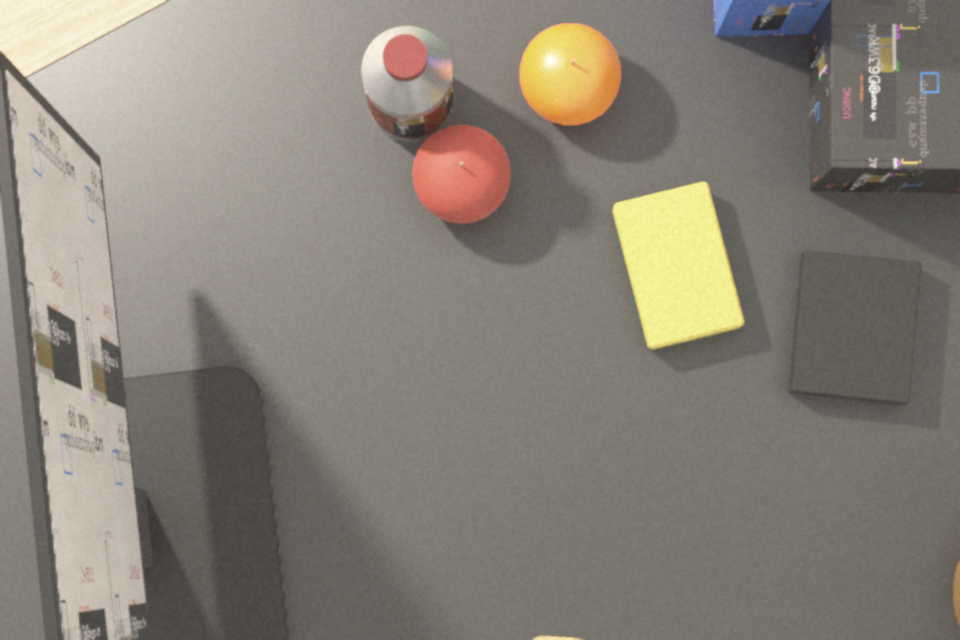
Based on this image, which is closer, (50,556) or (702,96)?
(50,556)

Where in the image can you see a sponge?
(677,266)

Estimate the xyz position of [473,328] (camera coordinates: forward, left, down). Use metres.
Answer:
(1.562, 0.005, 0.006)

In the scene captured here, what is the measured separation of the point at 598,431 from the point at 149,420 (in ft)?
1.068

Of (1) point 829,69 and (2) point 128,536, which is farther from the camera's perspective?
(1) point 829,69

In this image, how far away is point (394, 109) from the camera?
1.477m

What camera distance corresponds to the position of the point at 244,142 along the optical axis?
1577 mm

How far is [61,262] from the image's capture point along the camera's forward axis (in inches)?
49.29

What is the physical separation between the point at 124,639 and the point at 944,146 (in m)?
0.648

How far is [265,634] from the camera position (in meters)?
1.527

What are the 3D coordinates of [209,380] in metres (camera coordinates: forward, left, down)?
(1.547, 0.196, 0.044)

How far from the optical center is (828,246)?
5.150 ft

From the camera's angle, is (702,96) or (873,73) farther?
(702,96)

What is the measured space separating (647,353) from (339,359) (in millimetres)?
225

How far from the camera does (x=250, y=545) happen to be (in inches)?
60.40

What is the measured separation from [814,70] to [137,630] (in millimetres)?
630

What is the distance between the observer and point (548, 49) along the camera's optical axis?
152.1 centimetres

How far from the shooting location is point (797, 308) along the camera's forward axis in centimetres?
155.5
